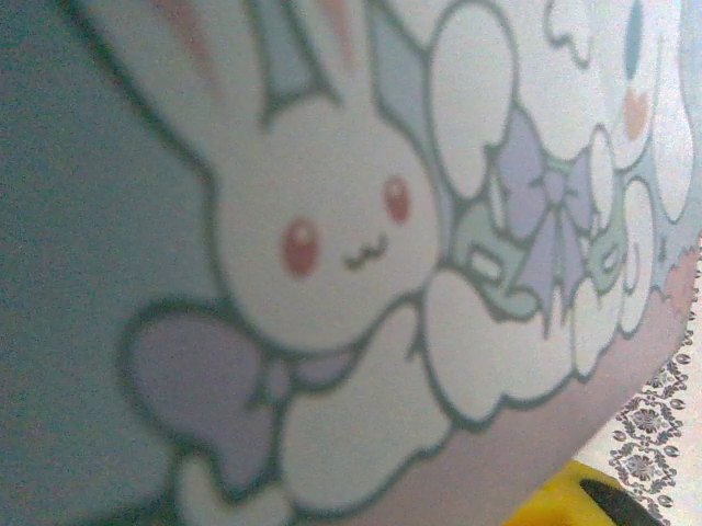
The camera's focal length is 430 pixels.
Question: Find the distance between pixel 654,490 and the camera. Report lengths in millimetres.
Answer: 531 millimetres

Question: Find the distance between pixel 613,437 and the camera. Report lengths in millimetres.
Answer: 571 millimetres

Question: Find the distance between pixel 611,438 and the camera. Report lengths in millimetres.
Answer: 572 millimetres

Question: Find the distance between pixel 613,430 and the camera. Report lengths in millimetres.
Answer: 574 millimetres

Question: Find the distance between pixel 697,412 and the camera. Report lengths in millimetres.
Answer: 534 millimetres

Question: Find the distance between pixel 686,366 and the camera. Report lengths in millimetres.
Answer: 554 millimetres

